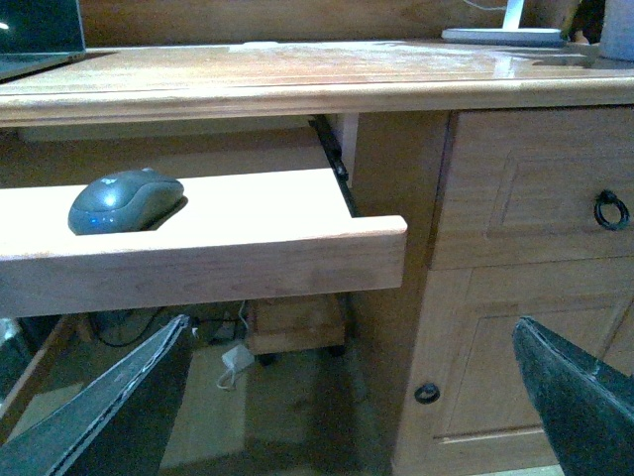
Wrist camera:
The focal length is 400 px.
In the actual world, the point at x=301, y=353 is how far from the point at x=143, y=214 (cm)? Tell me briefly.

Estimated: 83.2 cm.

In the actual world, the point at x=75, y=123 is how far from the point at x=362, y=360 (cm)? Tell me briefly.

Estimated: 79.0 cm.

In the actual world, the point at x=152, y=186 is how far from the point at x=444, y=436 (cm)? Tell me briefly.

Estimated: 65.5 cm.

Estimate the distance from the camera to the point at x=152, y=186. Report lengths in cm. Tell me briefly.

30.0 cm or so.

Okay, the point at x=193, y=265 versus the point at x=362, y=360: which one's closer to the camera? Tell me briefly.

The point at x=193, y=265 is in front.

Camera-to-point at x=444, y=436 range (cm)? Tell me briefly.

Maybe 69.5 cm.

